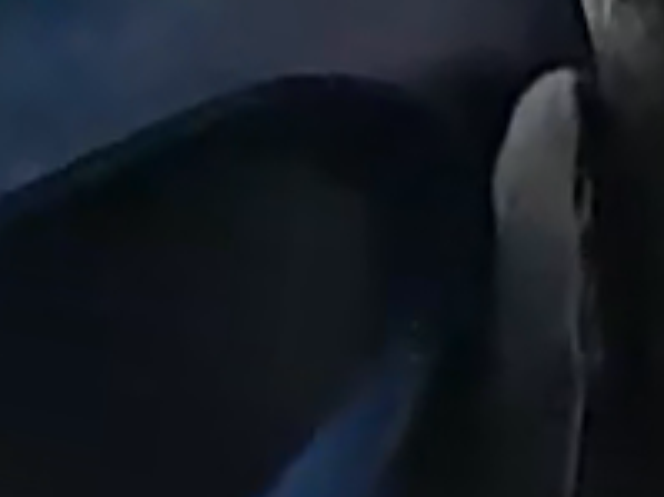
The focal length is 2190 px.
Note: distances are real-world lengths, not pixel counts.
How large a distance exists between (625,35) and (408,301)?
0.300ft

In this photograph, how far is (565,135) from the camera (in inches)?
21.30

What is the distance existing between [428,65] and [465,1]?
3.4 centimetres

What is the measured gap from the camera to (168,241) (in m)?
0.491

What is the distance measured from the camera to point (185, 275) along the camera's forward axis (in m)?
0.495

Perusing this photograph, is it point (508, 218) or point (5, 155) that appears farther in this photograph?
point (508, 218)

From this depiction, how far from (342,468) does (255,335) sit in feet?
0.139

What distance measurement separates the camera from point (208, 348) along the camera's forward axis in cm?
50.2

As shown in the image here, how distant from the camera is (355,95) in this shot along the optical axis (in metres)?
0.494

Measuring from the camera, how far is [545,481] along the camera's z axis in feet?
1.817

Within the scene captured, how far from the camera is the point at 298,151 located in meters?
0.494

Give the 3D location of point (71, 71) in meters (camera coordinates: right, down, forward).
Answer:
(-0.061, -0.042, 0.519)

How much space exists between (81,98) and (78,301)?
5.2 centimetres

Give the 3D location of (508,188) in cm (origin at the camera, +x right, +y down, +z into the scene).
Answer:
(4.3, -1.5, 53.5)

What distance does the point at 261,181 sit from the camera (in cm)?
49.3

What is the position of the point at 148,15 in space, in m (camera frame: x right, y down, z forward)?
(-0.045, -0.058, 0.545)

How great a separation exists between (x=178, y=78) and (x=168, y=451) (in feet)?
0.294

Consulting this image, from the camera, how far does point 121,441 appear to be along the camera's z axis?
0.502 meters

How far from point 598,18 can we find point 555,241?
61mm

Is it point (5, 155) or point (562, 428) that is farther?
point (562, 428)
